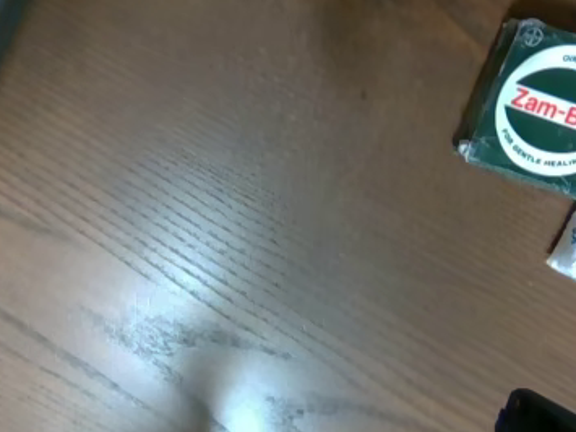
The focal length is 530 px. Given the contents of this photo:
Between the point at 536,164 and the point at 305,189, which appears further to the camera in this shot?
the point at 305,189

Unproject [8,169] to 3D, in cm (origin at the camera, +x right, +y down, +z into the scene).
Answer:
(-15.8, -2.6, 28.5)

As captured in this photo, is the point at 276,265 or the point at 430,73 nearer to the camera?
the point at 430,73

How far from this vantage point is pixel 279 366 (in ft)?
0.99

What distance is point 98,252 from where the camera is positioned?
293 mm

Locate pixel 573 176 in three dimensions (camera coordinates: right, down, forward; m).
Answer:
(0.127, -0.018, 0.248)

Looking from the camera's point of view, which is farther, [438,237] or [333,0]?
[438,237]

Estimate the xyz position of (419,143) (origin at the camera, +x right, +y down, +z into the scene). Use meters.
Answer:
(0.065, -0.036, 0.272)

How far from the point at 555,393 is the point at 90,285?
268 mm

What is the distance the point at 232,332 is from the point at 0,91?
0.607 ft

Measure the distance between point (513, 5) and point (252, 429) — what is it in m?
0.27

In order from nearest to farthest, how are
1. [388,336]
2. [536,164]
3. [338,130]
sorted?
[536,164] < [338,130] < [388,336]

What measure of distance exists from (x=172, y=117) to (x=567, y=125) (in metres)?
0.18

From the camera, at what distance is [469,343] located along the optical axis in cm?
29.5

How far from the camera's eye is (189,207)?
0.28m

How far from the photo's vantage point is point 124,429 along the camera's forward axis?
319 millimetres

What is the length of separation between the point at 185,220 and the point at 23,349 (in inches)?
5.38

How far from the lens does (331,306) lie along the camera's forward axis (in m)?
0.29

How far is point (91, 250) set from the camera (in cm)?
29.3

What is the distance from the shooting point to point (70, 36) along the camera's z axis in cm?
26.7

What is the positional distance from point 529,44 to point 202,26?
0.15m

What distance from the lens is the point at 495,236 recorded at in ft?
0.92

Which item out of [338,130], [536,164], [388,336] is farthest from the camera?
[388,336]
